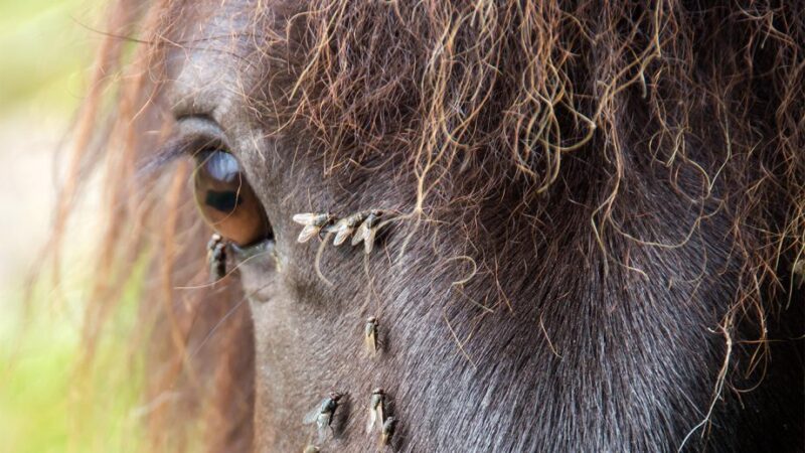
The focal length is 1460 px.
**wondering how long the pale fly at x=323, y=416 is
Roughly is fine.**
1cm

